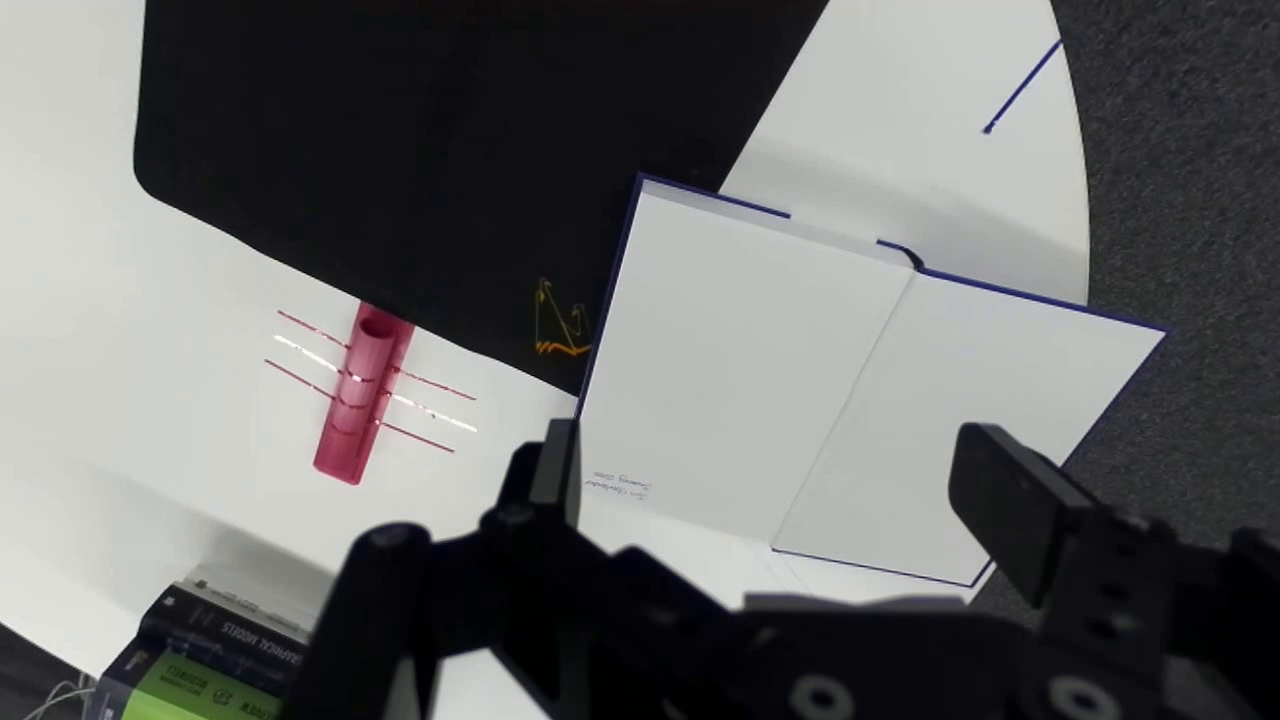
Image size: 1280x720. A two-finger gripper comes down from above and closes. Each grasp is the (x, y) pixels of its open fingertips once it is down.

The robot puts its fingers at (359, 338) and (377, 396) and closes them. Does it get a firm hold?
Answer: No

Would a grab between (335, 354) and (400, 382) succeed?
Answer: Yes

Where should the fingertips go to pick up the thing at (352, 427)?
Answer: [[325, 390], [385, 417]]

